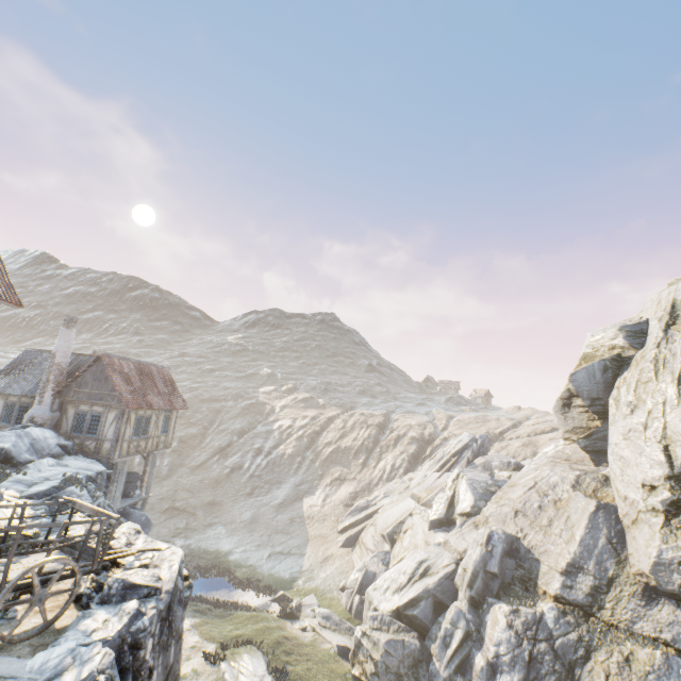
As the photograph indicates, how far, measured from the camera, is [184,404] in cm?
2686

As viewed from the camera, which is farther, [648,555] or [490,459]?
[490,459]

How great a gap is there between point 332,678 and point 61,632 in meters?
16.2

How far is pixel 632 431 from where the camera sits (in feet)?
52.3

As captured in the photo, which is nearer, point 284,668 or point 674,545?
point 674,545

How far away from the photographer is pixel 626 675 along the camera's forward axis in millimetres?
12594

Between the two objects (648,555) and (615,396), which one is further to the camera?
(615,396)

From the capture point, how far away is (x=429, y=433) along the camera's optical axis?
52.6 metres

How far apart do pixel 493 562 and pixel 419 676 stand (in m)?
6.34

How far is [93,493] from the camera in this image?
14148mm

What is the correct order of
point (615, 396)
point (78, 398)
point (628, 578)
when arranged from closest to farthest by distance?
point (628, 578)
point (615, 396)
point (78, 398)

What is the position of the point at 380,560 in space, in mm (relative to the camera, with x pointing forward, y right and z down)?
(26109, 3060, 16849)

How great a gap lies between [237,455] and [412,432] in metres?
25.8

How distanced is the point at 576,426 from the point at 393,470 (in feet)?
78.8

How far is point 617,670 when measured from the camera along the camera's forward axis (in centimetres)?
1284

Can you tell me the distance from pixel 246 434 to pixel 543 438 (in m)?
41.6

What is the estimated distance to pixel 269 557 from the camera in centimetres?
2994

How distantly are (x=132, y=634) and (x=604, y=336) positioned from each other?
85.2 ft

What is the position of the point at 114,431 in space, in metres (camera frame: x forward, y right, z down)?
(19.98, -13.27, 5.34)

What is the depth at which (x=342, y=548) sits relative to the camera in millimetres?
31000

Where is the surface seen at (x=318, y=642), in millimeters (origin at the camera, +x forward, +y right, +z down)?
(19312, -1237, 17110)

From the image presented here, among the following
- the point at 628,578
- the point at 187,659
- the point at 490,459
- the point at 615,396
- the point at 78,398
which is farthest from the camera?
the point at 490,459

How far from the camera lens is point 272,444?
49844 millimetres
